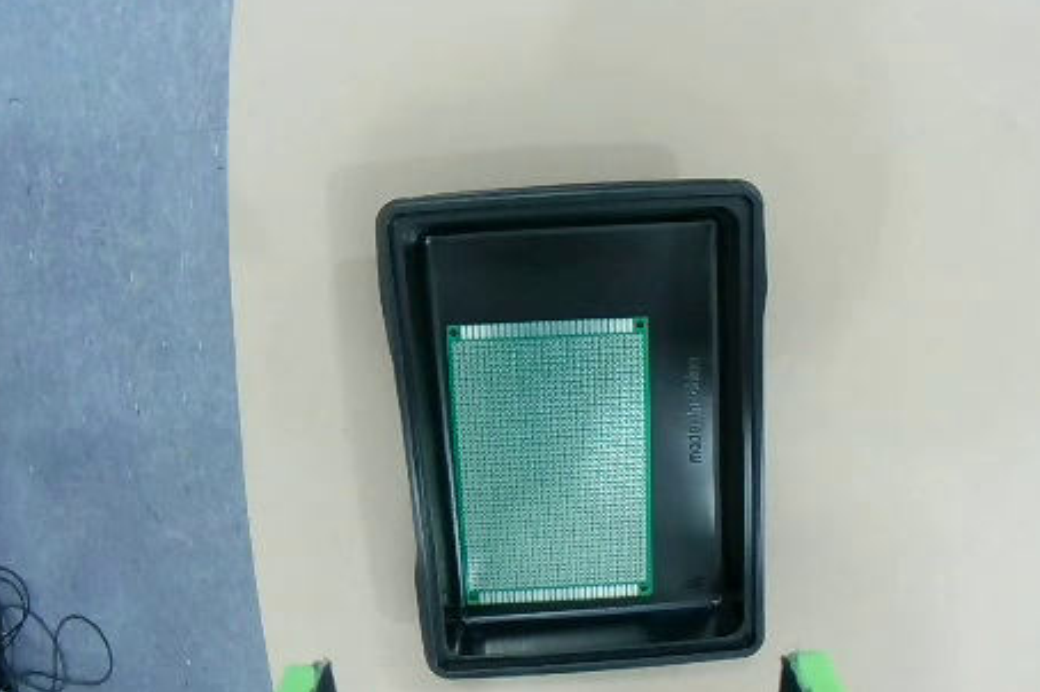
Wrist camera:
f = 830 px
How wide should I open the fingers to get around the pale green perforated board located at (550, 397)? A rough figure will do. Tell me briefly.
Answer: 8 cm or so.
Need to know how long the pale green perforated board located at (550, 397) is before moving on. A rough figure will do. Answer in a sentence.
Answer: I'd put the pale green perforated board located at (550, 397) at 12 cm.
